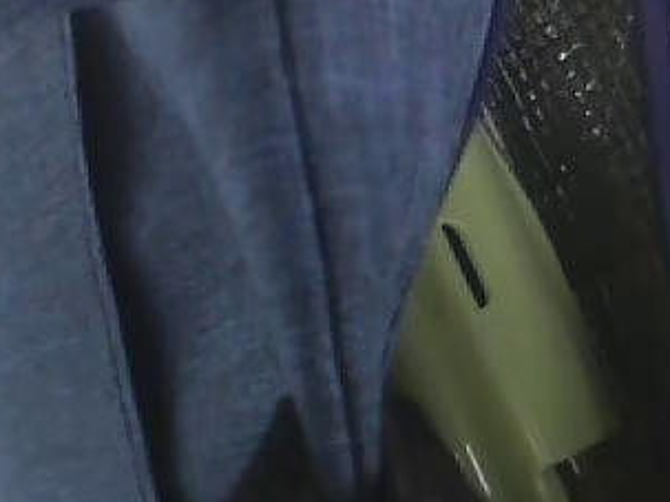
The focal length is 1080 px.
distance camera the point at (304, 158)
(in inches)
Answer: approximately 3.8 in
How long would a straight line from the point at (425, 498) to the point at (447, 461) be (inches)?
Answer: approximately 0.3 in
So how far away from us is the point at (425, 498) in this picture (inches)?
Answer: approximately 3.7 in
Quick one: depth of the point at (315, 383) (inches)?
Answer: approximately 3.8 in
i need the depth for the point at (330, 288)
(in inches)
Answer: approximately 3.8 in
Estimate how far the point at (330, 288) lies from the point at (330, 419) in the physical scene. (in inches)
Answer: approximately 0.5 in
